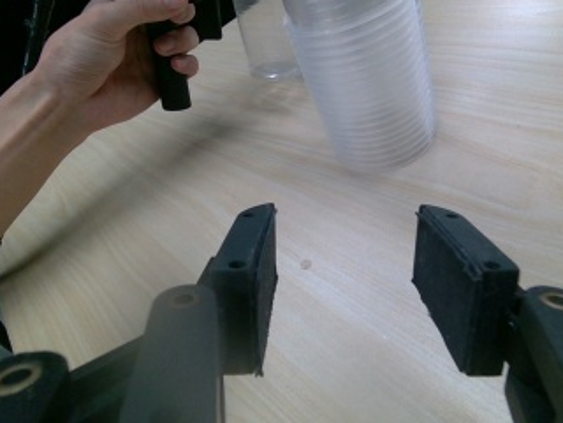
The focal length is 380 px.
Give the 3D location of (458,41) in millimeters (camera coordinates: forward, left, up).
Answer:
(298, -143, 138)

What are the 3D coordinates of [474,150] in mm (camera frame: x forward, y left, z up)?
(214, -113, 35)

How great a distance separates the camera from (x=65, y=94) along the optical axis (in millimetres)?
275

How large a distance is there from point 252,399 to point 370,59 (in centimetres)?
16.8

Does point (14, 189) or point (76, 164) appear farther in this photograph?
point (76, 164)

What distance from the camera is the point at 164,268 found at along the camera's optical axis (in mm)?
253

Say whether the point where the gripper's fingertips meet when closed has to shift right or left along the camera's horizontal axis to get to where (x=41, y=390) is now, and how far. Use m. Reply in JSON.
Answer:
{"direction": "left", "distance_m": 0.050}

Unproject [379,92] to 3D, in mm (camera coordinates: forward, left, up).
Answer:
(196, -51, 62)

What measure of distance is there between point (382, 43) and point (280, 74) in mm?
196

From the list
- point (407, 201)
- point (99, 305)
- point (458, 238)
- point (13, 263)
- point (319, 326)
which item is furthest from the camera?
point (13, 263)

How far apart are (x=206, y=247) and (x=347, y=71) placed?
0.452 ft

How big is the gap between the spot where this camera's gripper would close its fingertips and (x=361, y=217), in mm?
107

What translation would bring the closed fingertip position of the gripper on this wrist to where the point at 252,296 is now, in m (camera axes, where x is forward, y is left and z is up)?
(-0.037, 0.024, -0.010)

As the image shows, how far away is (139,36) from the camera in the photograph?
0.30 metres

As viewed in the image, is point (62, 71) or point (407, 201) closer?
point (407, 201)

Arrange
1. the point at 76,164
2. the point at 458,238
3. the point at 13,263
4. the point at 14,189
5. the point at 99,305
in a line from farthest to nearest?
the point at 76,164 → the point at 13,263 → the point at 14,189 → the point at 99,305 → the point at 458,238

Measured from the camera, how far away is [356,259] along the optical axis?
0.648ft

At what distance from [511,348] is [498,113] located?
0.20 metres

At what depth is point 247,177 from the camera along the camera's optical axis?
286mm

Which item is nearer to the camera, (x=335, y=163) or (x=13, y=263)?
(x=335, y=163)

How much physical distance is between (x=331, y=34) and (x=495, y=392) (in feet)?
0.54

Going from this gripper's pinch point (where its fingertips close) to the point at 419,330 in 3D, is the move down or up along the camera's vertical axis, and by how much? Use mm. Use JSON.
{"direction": "down", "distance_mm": 45}

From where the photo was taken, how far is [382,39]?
0.18 m

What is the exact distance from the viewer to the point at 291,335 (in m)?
0.18

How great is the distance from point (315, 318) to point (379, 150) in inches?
4.07

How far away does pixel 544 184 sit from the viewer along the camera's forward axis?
18.1 centimetres

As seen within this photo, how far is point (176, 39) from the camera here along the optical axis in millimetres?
288
